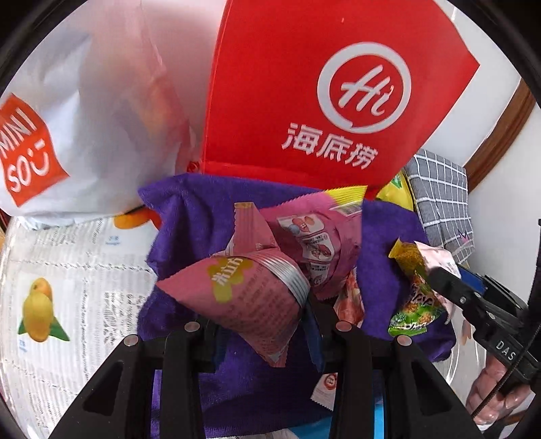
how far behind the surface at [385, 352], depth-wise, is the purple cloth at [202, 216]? 4.5 inches
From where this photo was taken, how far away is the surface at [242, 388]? 4.9 inches
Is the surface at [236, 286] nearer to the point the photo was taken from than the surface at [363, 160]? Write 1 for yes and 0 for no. 1
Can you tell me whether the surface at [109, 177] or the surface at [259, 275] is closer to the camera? The surface at [259, 275]
